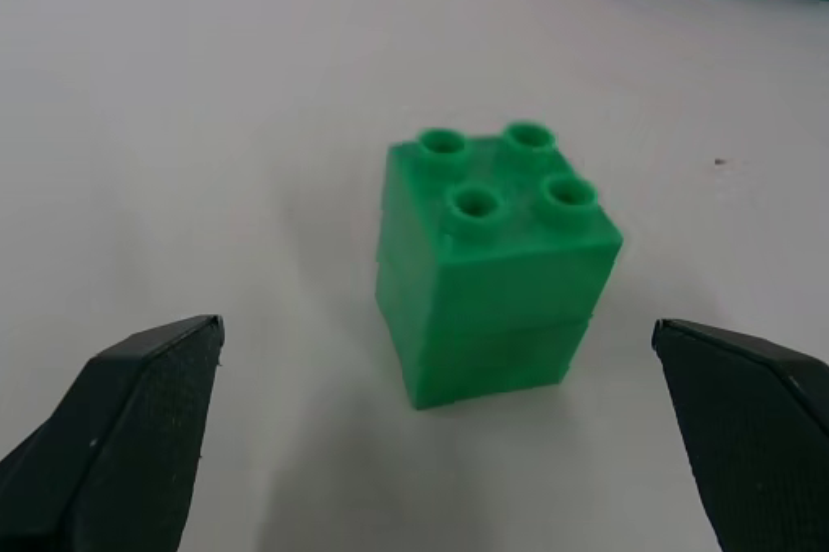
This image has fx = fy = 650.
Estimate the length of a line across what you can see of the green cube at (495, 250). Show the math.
Actual span: about 5.1 cm
Opposite edges: (474, 137), (522, 388)
Span in the image = sqrt((522 - 474)^2 + (388 - 137)^2) = 256 px
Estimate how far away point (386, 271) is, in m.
0.136
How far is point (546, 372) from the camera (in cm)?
13.0
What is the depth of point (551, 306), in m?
0.115
